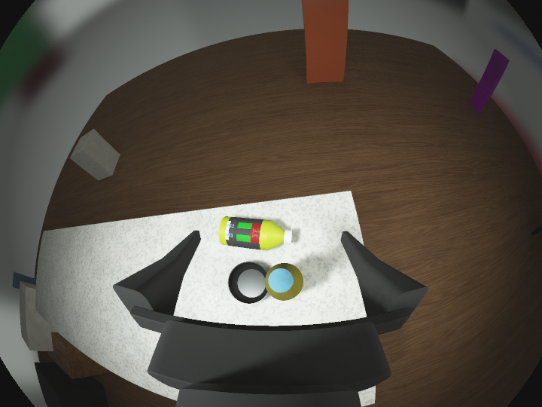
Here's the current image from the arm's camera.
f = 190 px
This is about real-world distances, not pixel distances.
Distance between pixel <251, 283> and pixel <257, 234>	10.7 cm
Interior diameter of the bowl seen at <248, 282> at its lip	8.3 cm
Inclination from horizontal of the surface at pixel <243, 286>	0 degrees
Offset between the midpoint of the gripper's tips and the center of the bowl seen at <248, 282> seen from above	8.3 cm
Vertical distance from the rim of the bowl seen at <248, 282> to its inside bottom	2.4 cm
